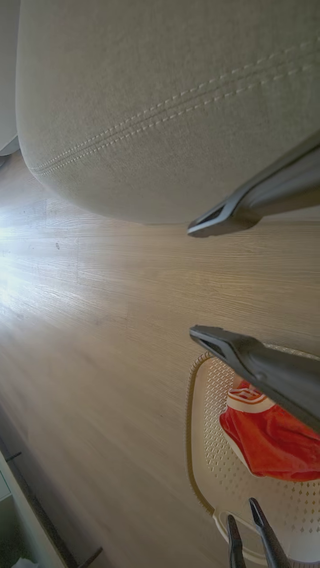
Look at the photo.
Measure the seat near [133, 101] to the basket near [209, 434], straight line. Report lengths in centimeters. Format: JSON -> {"answer_cm": 45.5}
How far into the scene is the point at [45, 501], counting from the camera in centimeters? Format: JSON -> {"answer_cm": 129.3}
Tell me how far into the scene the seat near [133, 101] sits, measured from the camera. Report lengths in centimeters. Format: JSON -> {"answer_cm": 15.5}
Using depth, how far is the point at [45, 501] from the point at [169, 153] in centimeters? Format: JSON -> {"answer_cm": 197.6}
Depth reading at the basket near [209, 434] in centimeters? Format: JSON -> {"answer_cm": 37.1}
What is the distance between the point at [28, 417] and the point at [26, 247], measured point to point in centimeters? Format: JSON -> {"answer_cm": 103.5}
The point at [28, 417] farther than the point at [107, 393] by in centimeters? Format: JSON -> {"answer_cm": 54.6}
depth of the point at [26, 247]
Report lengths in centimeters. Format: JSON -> {"answer_cm": 116.7}
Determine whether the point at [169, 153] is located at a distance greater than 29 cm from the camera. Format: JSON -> {"answer": false}
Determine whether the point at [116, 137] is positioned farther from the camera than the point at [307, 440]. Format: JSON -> {"answer": false}
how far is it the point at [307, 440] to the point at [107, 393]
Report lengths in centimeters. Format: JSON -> {"answer_cm": 63.5}
